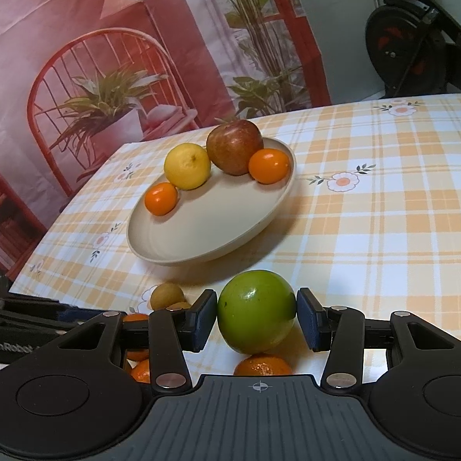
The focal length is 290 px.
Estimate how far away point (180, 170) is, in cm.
31.7
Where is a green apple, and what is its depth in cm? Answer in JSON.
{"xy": [256, 311], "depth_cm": 12.8}
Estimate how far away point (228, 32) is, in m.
0.697
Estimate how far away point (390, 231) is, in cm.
21.0
